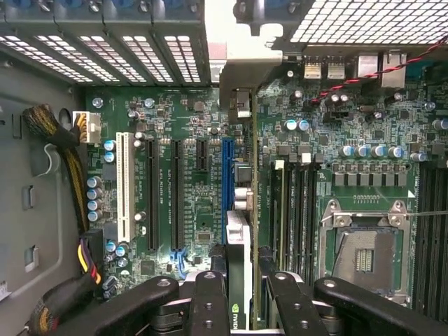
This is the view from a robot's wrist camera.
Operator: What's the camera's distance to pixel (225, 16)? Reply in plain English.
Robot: Measured from the camera, pixel (225, 16) is 0.118m away.
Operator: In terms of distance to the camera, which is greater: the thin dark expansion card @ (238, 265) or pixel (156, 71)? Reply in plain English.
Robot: Between the thin dark expansion card @ (238, 265) and pixel (156, 71), the object deeper in the scene is pixel (156, 71).
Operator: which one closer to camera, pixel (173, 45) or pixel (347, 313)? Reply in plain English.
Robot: Out of pixel (173, 45) and pixel (347, 313), closest to the camera is pixel (347, 313).
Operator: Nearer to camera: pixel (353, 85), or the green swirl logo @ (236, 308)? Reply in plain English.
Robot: Between the green swirl logo @ (236, 308) and pixel (353, 85), the nearer to the camera turns out to be the green swirl logo @ (236, 308).
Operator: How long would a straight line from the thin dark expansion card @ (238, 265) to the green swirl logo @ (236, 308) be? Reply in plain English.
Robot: distance from the thin dark expansion card @ (238, 265) to the green swirl logo @ (236, 308) is roughly 0.019m
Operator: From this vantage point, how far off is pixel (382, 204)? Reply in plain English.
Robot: From the lens, pixel (382, 204) is about 0.229m away.
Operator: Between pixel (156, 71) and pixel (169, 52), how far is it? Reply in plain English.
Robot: The real-world distance between pixel (169, 52) and pixel (156, 71) is approximately 0.037m.
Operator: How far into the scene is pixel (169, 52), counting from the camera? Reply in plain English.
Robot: The z-distance from the camera to pixel (169, 52) is 0.148m.
